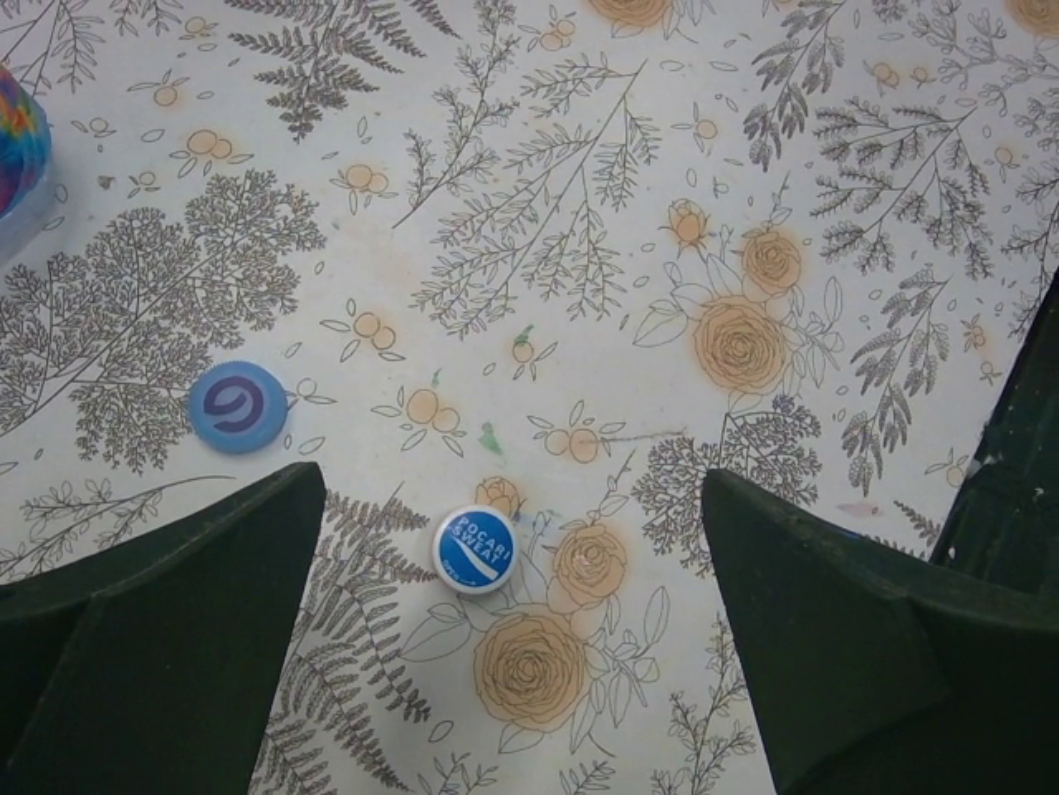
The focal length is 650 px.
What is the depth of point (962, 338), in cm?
27.7
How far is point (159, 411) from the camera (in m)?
0.22
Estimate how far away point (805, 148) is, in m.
0.29
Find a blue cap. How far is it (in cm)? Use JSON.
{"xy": [237, 404], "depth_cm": 21.8}
